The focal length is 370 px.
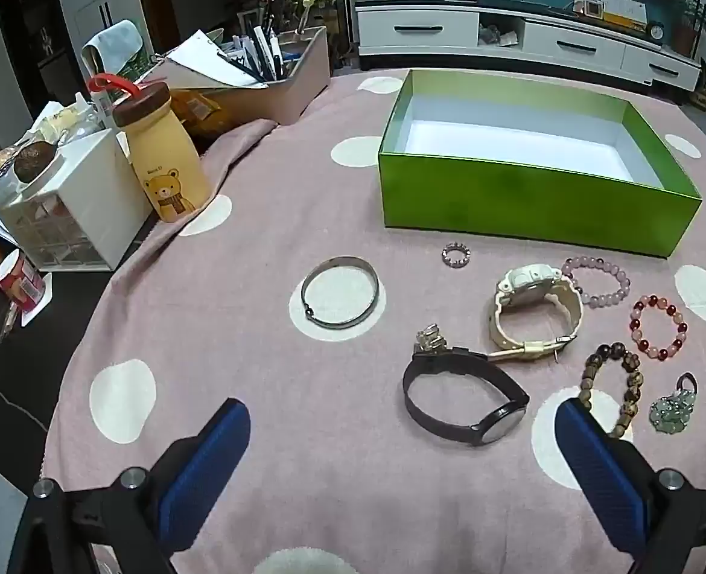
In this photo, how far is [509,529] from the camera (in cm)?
16.0

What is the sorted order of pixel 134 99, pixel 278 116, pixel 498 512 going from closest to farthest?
1. pixel 498 512
2. pixel 134 99
3. pixel 278 116

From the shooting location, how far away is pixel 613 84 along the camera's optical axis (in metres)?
1.481

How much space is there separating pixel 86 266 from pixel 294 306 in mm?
277

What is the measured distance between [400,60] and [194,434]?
197.5 cm

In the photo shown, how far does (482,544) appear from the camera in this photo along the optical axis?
0.157 m

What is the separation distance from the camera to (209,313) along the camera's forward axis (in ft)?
0.928

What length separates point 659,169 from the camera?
10.40 inches

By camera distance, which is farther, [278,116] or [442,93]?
[278,116]

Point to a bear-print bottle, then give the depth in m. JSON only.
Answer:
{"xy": [166, 160], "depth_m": 0.320}

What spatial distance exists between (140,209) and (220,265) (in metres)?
0.158

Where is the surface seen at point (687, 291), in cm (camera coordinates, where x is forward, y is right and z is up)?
(22.9, 29.4, -0.2)

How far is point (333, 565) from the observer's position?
0.532 feet

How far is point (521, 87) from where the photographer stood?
1.168ft

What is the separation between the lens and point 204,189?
0.374 m

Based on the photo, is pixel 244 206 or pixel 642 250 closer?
pixel 642 250

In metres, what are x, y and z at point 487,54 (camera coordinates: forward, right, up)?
(1.543, 0.648, 1.205)

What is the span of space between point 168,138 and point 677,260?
50.7 centimetres
